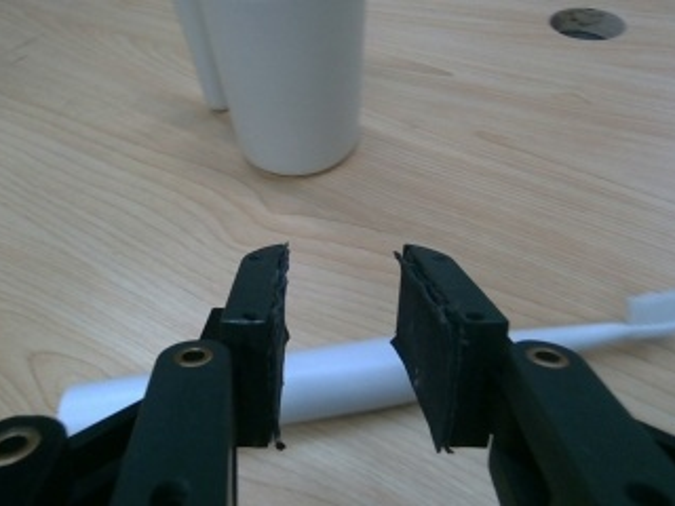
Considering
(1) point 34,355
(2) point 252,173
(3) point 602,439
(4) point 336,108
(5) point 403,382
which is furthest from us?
(2) point 252,173

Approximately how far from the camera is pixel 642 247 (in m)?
0.214

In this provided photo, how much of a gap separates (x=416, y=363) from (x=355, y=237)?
0.438ft

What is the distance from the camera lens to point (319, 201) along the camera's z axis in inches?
9.41

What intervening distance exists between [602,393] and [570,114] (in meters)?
0.255

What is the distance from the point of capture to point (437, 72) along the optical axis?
0.310 m

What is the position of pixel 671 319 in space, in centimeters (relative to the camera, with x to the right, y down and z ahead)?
(12.0, 2.4, 17.4)

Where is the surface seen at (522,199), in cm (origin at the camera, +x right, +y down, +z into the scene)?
(9.1, -2.7, 23.6)

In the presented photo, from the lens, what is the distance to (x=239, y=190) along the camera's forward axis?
9.70 inches

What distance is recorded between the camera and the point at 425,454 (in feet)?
0.530

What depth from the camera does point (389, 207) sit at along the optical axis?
235mm

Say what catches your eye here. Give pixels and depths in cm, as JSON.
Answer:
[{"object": "white toothbrush", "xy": [334, 378], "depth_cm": 16.0}]

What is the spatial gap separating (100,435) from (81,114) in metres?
0.301

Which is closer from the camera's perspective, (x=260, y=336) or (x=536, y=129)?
(x=260, y=336)

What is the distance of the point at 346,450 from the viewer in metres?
0.163

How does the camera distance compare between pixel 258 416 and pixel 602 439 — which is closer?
pixel 602 439

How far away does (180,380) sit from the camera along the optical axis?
0.063 metres

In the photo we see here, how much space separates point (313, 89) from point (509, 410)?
17.5cm
